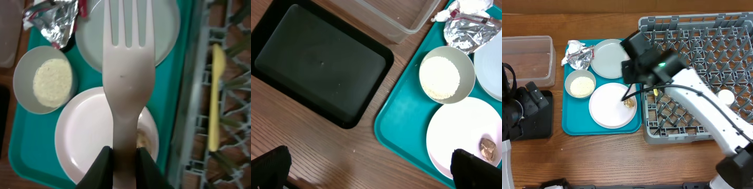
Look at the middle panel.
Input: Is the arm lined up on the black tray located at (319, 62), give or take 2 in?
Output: No.
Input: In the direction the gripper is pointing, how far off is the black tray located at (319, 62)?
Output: About 29.5 cm, forward only.
